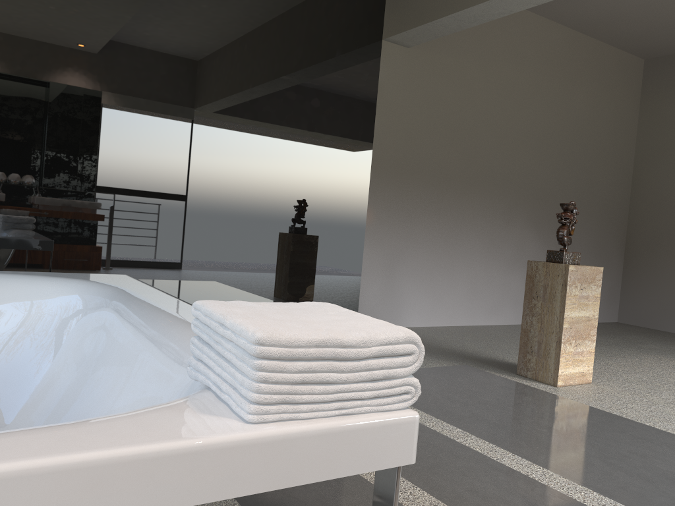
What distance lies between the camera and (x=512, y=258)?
18.6 feet

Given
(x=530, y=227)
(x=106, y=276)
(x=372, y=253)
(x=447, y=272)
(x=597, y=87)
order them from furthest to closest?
(x=597, y=87)
(x=530, y=227)
(x=447, y=272)
(x=372, y=253)
(x=106, y=276)

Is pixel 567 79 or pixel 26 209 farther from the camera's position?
pixel 567 79

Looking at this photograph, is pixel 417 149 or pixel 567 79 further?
pixel 567 79

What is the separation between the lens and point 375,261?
4.77 metres

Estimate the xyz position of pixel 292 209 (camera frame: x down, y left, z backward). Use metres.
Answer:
(-0.28, 0.33, -4.31)

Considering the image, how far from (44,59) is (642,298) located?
6.18 metres

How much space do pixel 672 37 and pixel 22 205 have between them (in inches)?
239

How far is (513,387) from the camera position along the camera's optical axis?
3.23m

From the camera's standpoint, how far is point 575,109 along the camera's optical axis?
6.02m

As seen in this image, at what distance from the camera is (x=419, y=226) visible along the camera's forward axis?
500 cm

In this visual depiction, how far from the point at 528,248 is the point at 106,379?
485cm

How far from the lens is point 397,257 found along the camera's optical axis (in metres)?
4.89

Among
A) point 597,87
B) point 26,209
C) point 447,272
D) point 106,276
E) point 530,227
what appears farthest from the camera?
point 597,87

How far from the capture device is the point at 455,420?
254 cm

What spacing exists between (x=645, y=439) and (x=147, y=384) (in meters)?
2.14

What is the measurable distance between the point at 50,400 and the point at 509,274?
15.0 feet

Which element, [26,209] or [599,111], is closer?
[26,209]

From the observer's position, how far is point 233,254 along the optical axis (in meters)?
4.09

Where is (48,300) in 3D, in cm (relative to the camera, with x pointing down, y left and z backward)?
(20, 107, -216)

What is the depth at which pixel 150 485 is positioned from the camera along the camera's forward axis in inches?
27.7

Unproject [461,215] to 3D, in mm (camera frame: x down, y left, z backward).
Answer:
(-282, -1117, -5254)

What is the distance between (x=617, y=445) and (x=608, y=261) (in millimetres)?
4586
